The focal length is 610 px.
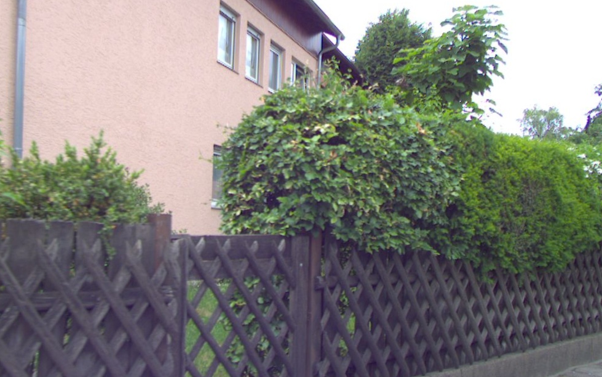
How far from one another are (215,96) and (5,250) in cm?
928

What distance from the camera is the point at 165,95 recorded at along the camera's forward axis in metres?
9.66

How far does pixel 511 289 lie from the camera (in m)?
5.16

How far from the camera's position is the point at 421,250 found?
4.33 metres

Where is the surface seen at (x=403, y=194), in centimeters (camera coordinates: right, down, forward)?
(64, 4, 400)

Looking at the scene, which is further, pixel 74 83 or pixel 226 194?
pixel 74 83

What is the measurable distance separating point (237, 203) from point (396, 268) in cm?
115

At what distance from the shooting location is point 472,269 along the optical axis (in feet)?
15.5

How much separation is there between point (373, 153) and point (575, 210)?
242 cm

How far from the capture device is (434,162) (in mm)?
4189

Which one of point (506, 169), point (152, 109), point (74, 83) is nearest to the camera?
point (506, 169)

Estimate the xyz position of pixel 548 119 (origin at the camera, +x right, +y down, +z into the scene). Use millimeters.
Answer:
(29480, -7838, 78070)

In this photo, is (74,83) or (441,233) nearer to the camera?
(441,233)

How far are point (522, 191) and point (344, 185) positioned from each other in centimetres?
180

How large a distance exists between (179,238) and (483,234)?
260 centimetres

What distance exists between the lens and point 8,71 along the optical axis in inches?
256

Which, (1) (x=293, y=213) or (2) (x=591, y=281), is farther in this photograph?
(2) (x=591, y=281)

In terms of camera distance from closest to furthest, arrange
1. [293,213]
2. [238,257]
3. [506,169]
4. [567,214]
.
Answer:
[238,257]
[293,213]
[506,169]
[567,214]

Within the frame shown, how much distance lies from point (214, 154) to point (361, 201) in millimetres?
1054

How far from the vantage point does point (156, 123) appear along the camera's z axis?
9391mm

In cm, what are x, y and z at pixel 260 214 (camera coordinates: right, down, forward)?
(-26, 15, 375)

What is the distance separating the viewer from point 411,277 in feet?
14.1

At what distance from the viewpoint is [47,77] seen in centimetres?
707
